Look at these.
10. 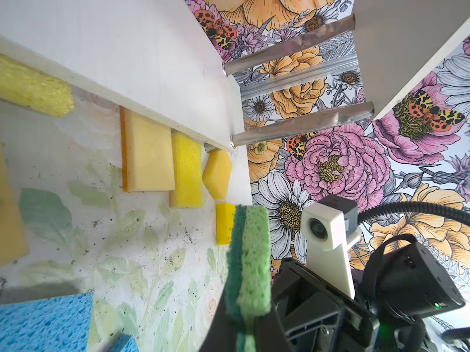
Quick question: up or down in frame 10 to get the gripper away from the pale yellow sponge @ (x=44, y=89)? down
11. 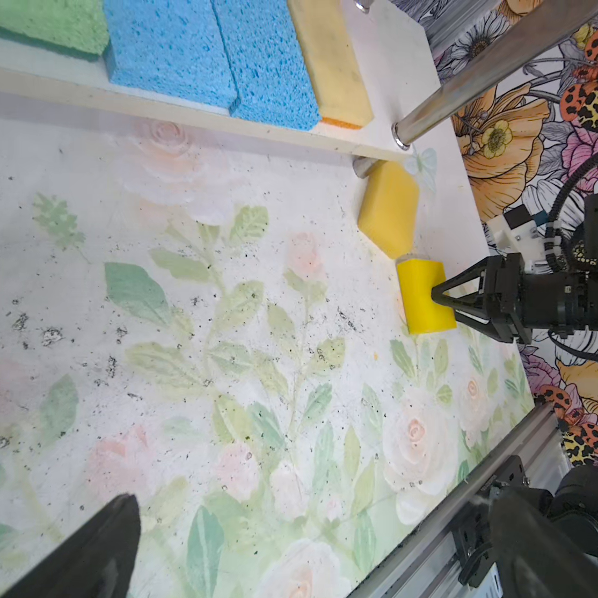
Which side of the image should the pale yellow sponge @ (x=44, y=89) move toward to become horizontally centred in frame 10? right
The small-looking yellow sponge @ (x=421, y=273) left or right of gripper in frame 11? right
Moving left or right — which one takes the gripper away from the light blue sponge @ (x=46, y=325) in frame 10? right
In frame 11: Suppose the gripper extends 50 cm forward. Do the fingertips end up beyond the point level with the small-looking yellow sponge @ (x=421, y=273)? yes
